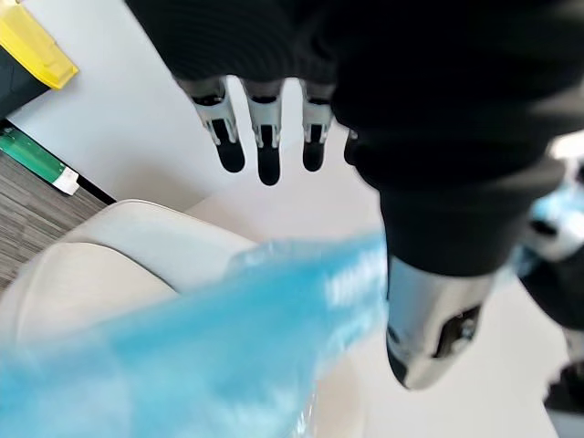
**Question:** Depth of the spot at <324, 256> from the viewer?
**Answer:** 147mm or so.

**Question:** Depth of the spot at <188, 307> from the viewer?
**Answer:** 137mm or so.

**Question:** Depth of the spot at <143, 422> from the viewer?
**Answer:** 124mm or so.

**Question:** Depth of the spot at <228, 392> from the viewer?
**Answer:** 140mm or so.

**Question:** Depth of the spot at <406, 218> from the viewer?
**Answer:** 55mm or so.

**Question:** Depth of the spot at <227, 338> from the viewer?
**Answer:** 139mm or so.

